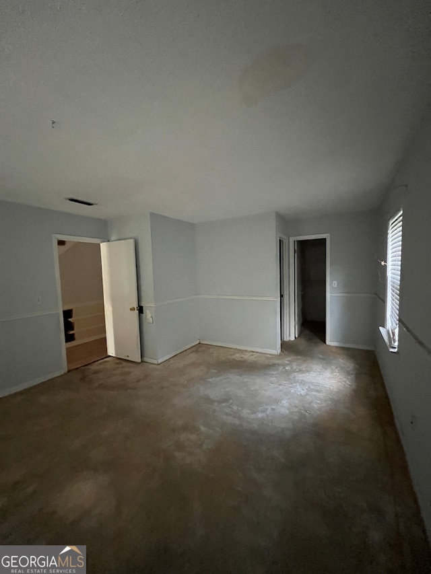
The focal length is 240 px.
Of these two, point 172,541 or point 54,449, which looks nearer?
point 172,541

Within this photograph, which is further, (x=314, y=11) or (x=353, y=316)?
(x=353, y=316)

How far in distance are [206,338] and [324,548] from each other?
3.73 m

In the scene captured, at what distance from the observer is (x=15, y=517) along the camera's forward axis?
1.48 m

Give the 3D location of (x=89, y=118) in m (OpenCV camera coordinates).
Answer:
(-0.74, -0.99, 1.41)

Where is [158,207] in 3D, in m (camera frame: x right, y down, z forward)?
(-0.83, -1.15, 3.50)

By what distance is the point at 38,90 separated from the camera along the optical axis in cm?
118

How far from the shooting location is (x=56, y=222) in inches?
139

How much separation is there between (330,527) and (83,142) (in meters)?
2.84

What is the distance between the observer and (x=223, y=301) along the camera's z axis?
4.65m

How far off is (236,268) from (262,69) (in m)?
3.41

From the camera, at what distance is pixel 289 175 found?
2412 millimetres

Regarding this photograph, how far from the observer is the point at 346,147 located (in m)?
1.83

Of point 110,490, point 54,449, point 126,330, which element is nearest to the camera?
point 110,490

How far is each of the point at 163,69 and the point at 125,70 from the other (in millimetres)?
173

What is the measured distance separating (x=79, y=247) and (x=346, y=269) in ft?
18.0

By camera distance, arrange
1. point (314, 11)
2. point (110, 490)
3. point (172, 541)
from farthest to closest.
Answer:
point (110, 490)
point (172, 541)
point (314, 11)

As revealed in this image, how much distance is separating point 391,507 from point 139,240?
3.91 m

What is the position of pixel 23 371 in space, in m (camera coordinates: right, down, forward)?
(-2.52, 1.12, 3.17)

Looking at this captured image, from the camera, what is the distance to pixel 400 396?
81.1 inches

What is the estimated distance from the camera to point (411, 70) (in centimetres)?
112

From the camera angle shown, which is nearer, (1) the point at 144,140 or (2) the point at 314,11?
(2) the point at 314,11

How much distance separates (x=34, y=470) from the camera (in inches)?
72.8
